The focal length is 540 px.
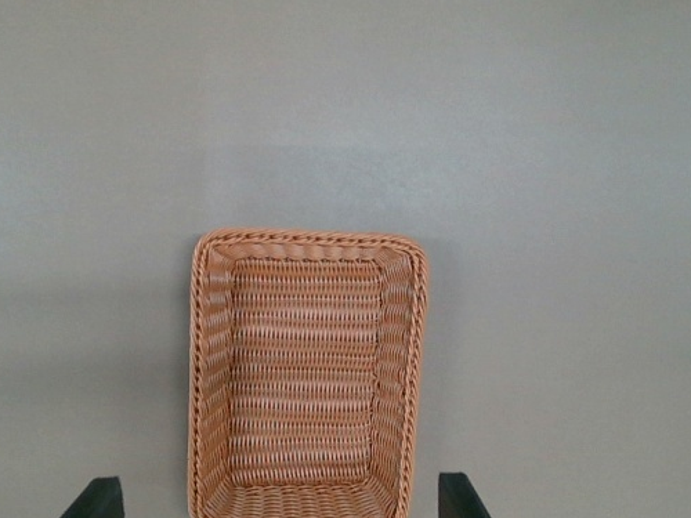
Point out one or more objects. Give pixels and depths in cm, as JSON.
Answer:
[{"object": "empty wicker basket", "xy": [308, 384], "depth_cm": 62.0}]

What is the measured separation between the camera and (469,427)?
644 mm

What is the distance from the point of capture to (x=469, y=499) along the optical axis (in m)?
0.129

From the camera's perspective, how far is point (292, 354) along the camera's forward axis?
0.614m

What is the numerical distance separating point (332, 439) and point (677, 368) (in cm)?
43.1

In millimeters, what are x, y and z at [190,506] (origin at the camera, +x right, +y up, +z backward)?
(-170, -271, -562)

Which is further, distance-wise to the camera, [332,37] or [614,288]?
[614,288]

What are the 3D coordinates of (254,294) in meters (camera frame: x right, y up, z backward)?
(-0.103, -0.041, -0.604)

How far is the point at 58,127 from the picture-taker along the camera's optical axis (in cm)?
57.0

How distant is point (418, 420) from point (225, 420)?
0.229 meters

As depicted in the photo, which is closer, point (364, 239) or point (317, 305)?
point (364, 239)

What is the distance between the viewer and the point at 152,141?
58.1cm

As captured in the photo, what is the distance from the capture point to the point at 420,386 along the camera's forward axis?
0.635 meters

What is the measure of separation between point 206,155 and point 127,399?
0.296m

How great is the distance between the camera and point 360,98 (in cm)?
60.0

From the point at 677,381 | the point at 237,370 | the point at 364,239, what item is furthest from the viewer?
the point at 677,381

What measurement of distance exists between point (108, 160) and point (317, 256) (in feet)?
0.826

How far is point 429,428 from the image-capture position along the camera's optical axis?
0.639m
